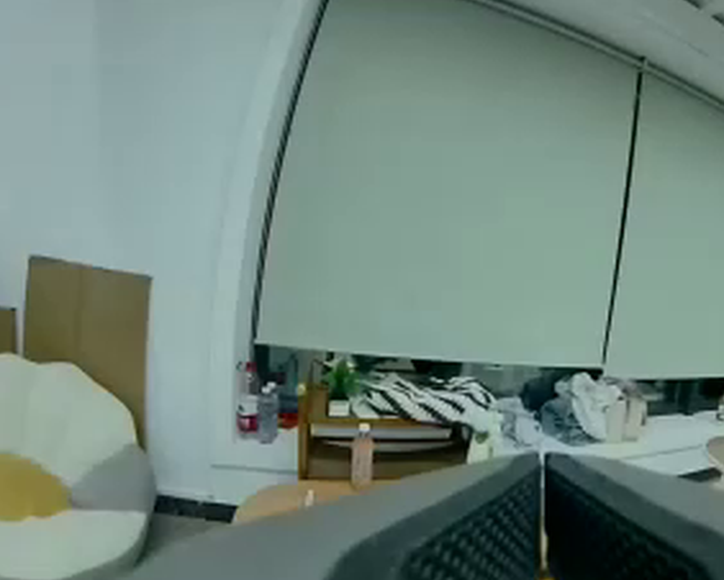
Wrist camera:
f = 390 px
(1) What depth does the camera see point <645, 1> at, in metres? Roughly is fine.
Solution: 1.33 m.
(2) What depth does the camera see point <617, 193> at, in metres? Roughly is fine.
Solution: 1.73 m.
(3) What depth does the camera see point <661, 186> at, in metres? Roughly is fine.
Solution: 1.72 m.
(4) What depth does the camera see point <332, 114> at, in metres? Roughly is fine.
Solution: 1.73 m.
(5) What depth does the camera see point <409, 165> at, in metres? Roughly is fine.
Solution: 1.74 m.
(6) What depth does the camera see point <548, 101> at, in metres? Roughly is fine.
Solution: 1.69 m.
